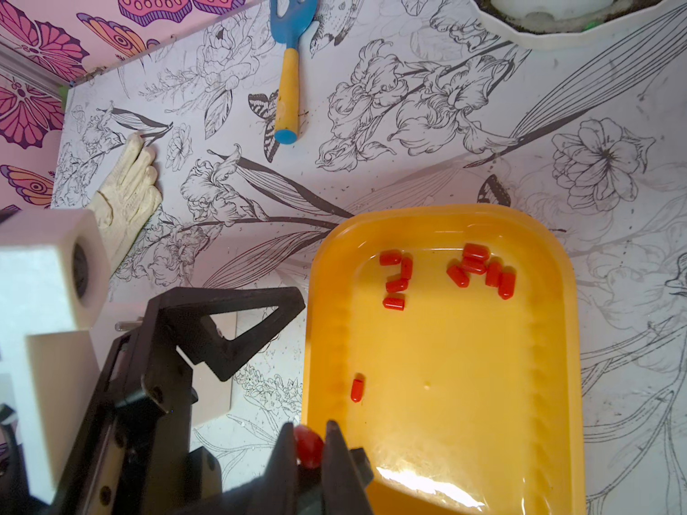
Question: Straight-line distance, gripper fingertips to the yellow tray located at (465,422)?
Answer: 19.9 cm.

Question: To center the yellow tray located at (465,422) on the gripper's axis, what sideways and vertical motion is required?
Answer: 12.2 cm to the right; 12.0 cm down.

